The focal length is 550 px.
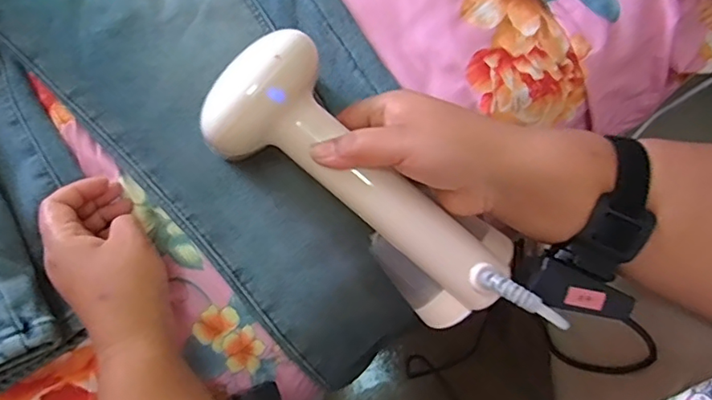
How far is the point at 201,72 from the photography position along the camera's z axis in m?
0.452

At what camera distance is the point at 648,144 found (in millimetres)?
349

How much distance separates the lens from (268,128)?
14.25 inches

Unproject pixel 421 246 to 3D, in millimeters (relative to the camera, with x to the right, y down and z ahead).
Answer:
(43, 30, 360)

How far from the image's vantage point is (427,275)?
1.209 feet

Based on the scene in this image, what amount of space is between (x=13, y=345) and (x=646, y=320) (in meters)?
0.439

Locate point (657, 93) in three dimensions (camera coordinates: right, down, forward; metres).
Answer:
(0.291, -0.103, 0.530)

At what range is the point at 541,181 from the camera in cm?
32.5

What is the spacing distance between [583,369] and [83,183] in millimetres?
418

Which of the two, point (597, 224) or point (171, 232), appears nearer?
point (597, 224)

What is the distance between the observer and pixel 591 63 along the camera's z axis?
0.478 meters

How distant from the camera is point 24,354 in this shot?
364mm

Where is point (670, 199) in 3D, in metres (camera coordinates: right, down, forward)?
(0.185, 0.000, 0.324)

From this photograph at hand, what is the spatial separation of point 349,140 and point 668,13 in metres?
0.335

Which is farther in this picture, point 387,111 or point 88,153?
point 88,153

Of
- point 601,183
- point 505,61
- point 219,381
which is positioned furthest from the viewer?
point 505,61

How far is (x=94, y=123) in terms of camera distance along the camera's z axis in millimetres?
435

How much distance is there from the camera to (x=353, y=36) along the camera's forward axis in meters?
0.457

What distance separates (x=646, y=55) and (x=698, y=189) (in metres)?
0.216

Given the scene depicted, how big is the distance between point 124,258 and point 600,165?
30.4 cm

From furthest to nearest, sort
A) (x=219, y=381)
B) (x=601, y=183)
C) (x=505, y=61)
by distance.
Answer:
(x=505, y=61) > (x=219, y=381) > (x=601, y=183)

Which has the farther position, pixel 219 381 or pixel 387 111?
pixel 219 381

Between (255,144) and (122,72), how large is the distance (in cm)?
15.8
